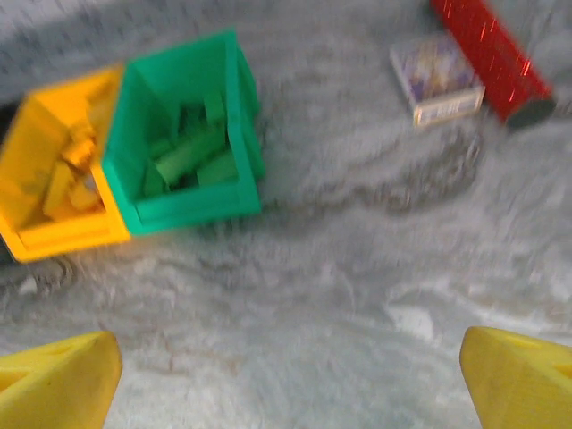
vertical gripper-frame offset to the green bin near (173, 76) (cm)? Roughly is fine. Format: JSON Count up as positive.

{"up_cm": 5}

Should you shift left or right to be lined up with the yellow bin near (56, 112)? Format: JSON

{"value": "left"}

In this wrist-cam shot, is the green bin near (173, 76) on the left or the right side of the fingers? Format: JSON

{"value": "left"}

